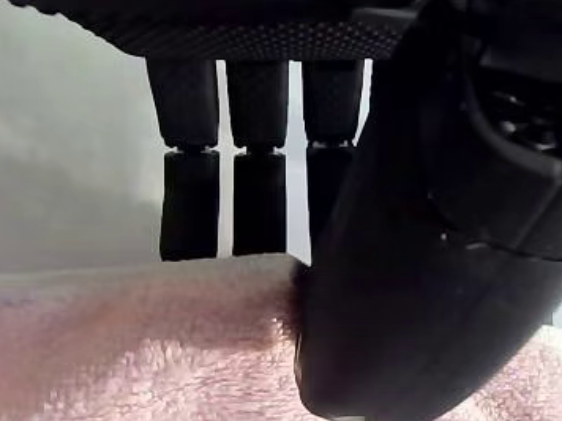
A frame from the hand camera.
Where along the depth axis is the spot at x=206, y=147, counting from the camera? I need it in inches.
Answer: That's 4.8 inches.
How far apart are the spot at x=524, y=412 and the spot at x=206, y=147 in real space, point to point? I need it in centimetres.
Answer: ~10.7 centimetres
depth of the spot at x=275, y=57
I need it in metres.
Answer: 0.074 metres or so.
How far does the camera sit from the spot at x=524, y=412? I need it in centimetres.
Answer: Around 11.9 centimetres.
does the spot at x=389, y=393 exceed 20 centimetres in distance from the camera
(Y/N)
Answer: N.
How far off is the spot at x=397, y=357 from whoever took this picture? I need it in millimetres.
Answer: The camera is 68 millimetres from the spot at x=397, y=357.
